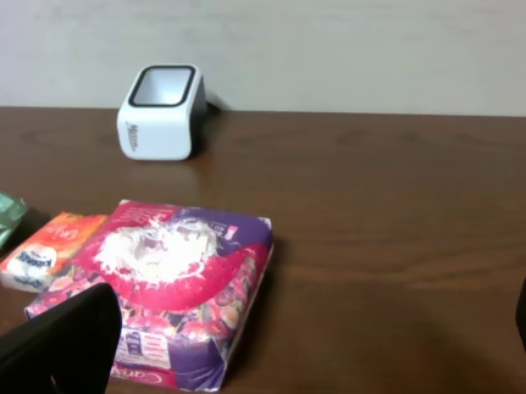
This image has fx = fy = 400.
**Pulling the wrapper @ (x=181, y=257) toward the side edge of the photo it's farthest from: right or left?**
right

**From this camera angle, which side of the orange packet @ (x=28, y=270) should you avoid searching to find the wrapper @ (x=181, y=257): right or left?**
left

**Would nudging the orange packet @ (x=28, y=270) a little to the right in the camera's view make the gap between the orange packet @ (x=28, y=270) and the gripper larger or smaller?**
smaller

